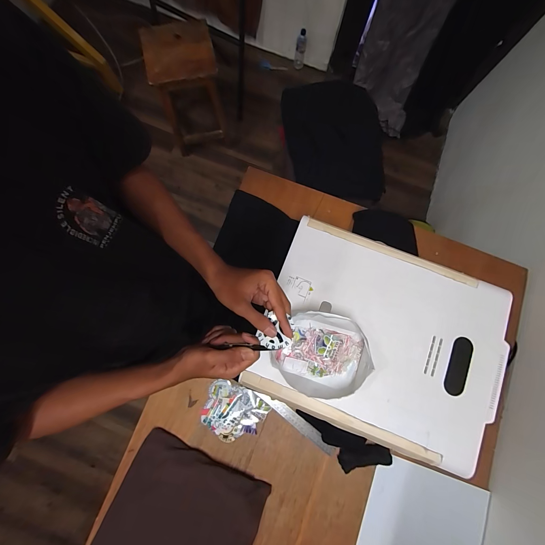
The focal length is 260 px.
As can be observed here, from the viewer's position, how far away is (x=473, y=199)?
5.230ft

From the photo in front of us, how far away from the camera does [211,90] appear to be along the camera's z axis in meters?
1.256

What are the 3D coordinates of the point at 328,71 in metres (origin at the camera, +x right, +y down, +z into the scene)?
(0.402, -1.430, 1.860)

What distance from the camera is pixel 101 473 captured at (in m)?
1.337

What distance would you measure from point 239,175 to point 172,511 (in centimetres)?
154.7

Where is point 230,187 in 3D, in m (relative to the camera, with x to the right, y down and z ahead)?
(-0.262, -0.531, 1.638)

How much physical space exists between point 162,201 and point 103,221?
133 millimetres

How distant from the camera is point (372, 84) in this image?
66.29 inches

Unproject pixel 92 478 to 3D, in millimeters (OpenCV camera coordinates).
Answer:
(-914, 1050, 1331)

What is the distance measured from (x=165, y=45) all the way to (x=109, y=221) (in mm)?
1330

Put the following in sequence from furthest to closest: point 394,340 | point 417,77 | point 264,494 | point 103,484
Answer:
point 417,77 > point 103,484 > point 264,494 > point 394,340

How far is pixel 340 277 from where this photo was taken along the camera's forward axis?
0.590m

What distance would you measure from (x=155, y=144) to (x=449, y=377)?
184.5 centimetres

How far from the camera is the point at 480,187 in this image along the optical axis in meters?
1.571

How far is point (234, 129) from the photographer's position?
1702 mm

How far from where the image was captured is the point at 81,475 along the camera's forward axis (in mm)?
1337

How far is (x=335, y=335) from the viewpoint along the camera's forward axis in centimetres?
54.8

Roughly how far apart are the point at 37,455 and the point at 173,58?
2062mm

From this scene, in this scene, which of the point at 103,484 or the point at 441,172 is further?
the point at 441,172

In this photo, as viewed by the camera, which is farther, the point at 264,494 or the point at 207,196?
the point at 207,196

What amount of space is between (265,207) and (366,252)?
1.042 feet

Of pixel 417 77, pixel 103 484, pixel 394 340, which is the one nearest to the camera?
pixel 394 340

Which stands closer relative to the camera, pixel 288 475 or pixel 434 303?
pixel 434 303
